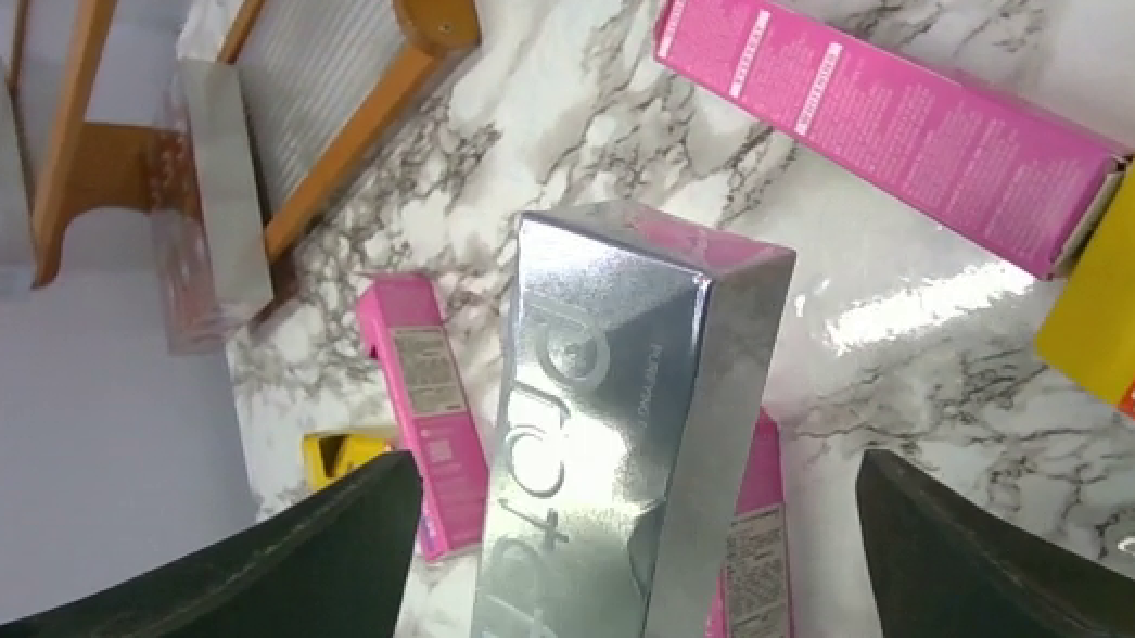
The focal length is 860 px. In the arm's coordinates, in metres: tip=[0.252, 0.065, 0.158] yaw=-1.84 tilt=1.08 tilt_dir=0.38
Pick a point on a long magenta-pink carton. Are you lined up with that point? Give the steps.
Long magenta-pink carton: pixel (400, 317)
Where the gripper would land if lowered straight down: (680, 459)
Offset right in the picture ≈ -0.350 m
Offset up in the picture ≈ 0.013 m
Picture right, in the arm's axes = (cos(yaw), sin(yaw)) = (cos(-1.84), sin(-1.84)) = (-0.266, -0.964)
Picture up, in the arm's axes = (-sin(yaw), cos(yaw)) = (0.964, -0.266)
Move = offset right · picture right + offset up · picture up = -0.350 · (-0.266, -0.964) + 0.013 · (0.964, -0.266) = (0.106, 0.334) m
Goal = tip + move = (0.252, 0.065) + (0.106, 0.334) = (0.358, 0.399) m
Distance to move = √(0.106² + 0.334²) = 0.350 m
Lined up (within 0.02 m)? 0.350 ≥ 0.02, so no
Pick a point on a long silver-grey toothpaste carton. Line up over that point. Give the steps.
Long silver-grey toothpaste carton: pixel (647, 313)
Where the gripper would land if lowered straight down: (680, 459)
Offset right in the picture ≈ -0.002 m
Offset up in the picture ≈ 0.026 m
Picture right, in the arm's axes = (cos(yaw), sin(yaw)) = (cos(-1.84), sin(-1.84)) = (-0.266, -0.964)
Picture up, in the arm's axes = (-sin(yaw), cos(yaw)) = (0.964, -0.266)
Move = offset right · picture right + offset up · picture up = -0.002 · (-0.266, -0.964) + 0.026 · (0.964, -0.266) = (0.026, -0.005) m
Goal = tip + move = (0.252, 0.065) + (0.026, -0.005) = (0.278, 0.060) m
Distance to move = √(0.026² + (-0.005)²) = 0.026 m
Lined up before moving (within 0.02 m)? 0.026 ≥ 0.02, so no
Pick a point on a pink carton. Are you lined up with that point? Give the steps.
Pink carton: pixel (1003, 172)
Where the gripper would land if lowered straight down: (680, 459)
Offset right in the picture ≈ 0.011 m
Offset up in the picture ≈ 0.058 m
Picture right, in the arm's axes = (cos(yaw), sin(yaw)) = (cos(-1.84), sin(-1.84)) = (-0.266, -0.964)
Picture up, in the arm's axes = (-sin(yaw), cos(yaw)) = (0.964, -0.266)
Move = offset right · picture right + offset up · picture up = 0.011 · (-0.266, -0.964) + 0.058 · (0.964, -0.266) = (0.053, -0.026) m
Goal = tip + move = (0.252, 0.065) + (0.053, -0.026) = (0.305, 0.039) m
Distance to move = √(0.053² + (-0.026)²) = 0.059 m
Lined up (within 0.02 m)? 0.059 ≥ 0.02, so no
